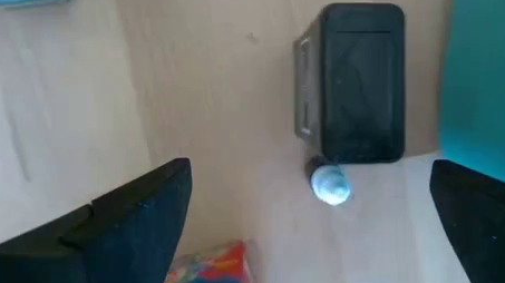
Hey, the gripper's getting a bit close to the dark box seen at (350,97) — which way should it scoot sideways to line up?
[A] left
[B] right
B
If we moved the tiny white-capped bottle instead of the camera, which way sideways would it need to go to be horizontally centred in the photo?
[A] left
[B] right
A
fingertips past the tiny white-capped bottle after moving the gripper 8 centimetres forward?
[A] No
[B] Yes
B
Is it true that advancing the gripper 1 centimetre would make its fingertips overshoot the dark box seen at (350,97)?
[A] Yes
[B] No
B
is the dark box seen at (350,97) down or up from the tiny white-capped bottle in the frame
[A] up
[B] down
A
